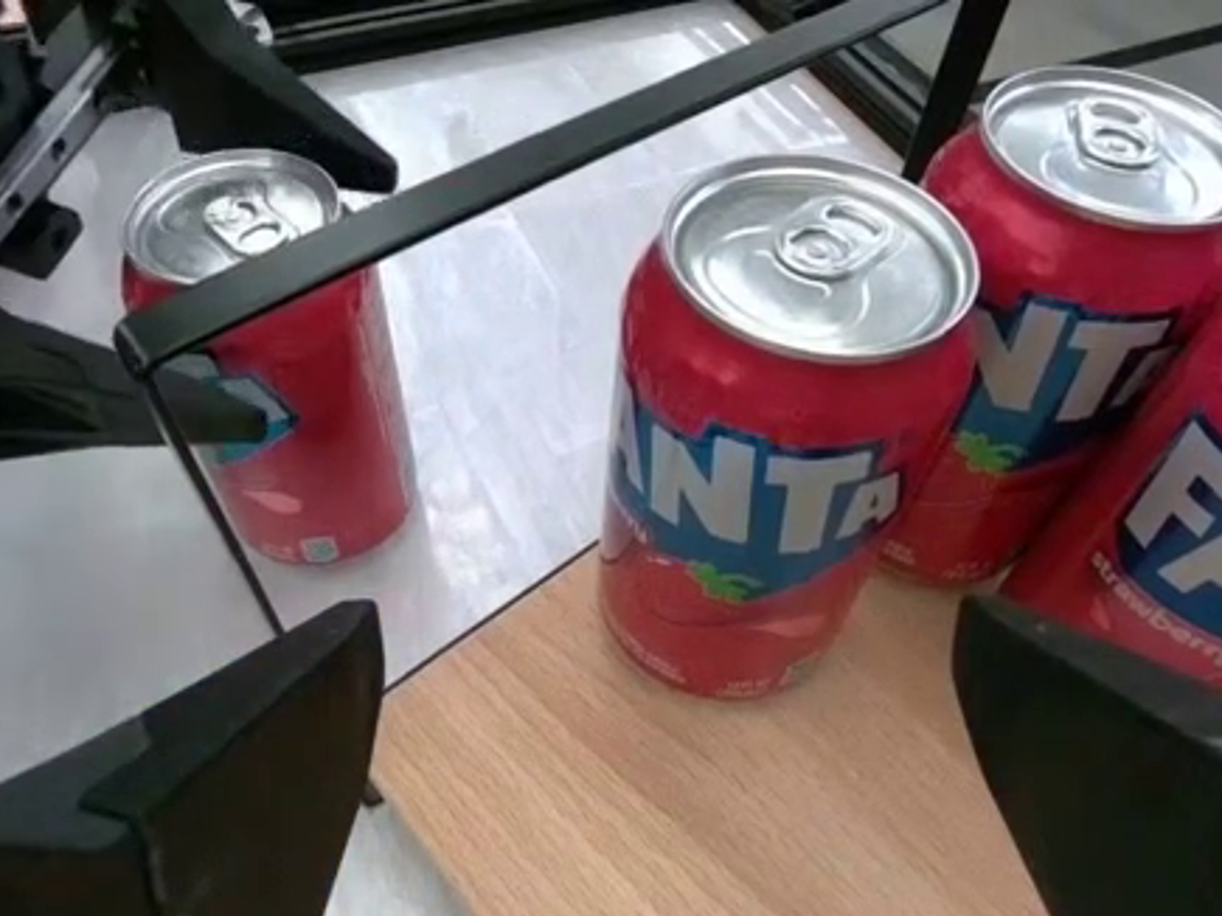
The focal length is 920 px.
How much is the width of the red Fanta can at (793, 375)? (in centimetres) approx. 6 cm
